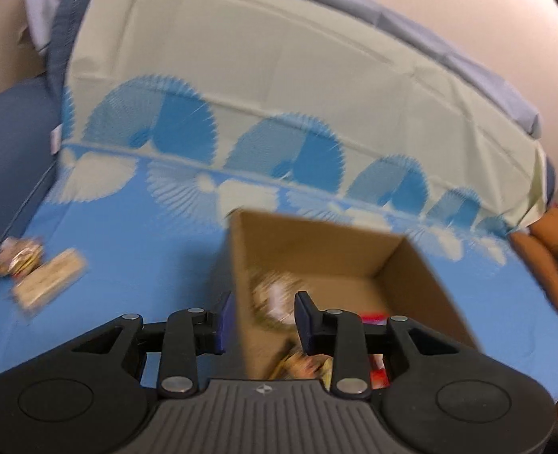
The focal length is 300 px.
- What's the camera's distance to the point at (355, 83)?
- 58.6 centimeters.
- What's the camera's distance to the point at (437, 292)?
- 36.2 centimeters.
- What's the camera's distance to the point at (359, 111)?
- 61.9 centimeters.
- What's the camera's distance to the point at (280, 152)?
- 61.5 centimeters.
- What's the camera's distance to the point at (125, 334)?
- 7.8 centimeters.
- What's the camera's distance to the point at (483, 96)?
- 69.9 centimeters.
